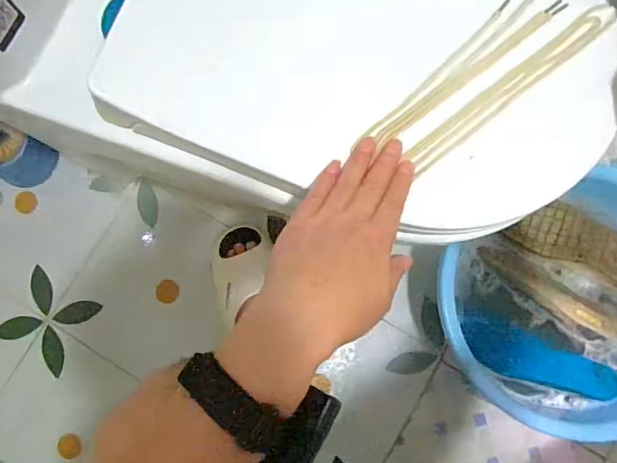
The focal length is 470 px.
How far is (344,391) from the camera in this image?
799 millimetres

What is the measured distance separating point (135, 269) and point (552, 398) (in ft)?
2.30

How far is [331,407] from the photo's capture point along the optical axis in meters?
0.33

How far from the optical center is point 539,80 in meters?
0.42

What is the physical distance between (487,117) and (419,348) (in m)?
0.51

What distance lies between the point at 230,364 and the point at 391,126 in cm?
23.6

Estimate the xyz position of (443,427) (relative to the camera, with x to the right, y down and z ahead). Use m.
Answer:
(0.219, 0.326, 0.816)

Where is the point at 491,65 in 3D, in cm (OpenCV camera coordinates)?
(15.1, -13.9, 41.7)

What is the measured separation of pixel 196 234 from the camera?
85.4cm

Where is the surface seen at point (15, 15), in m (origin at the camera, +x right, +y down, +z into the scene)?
(-0.244, -0.181, 0.368)

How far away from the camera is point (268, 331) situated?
0.29m

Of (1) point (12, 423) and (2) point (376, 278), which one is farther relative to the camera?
(1) point (12, 423)

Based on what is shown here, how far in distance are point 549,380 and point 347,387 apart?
30.3 cm

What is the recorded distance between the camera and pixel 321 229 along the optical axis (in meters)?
0.34

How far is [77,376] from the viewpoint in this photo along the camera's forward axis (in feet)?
2.55

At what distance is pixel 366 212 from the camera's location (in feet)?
1.17

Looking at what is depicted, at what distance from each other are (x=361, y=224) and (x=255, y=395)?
144mm

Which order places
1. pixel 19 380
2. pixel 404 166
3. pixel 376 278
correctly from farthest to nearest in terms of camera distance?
pixel 19 380
pixel 404 166
pixel 376 278

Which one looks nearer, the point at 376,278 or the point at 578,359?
the point at 376,278

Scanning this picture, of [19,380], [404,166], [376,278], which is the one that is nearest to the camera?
[376,278]

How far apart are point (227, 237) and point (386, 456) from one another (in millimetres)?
450

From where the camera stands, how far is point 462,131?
1.346 feet

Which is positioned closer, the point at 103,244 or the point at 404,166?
the point at 404,166
